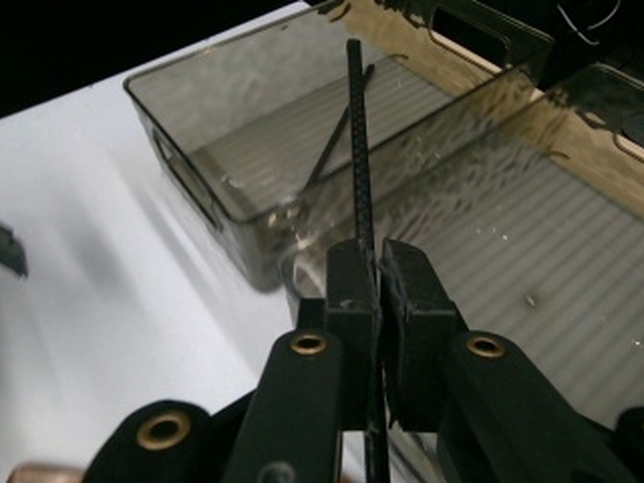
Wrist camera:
does the black chopstick at (x=361, y=151) exceed 0.06 metres in distance from the camera
=> Yep
Distance between the black chopstick at (x=361, y=151) and the spot at (x=584, y=389) please
No need to be exact. Tell me briefly.
=> About 0.20 metres apart.
closer one? the spot at (x=274, y=256) / the spot at (x=331, y=353)
Tell me briefly.
=> Should be the spot at (x=331, y=353).
please estimate depth for the spot at (x=606, y=327)
No need to be exact. Tell me briefly.
=> That's 0.25 metres.
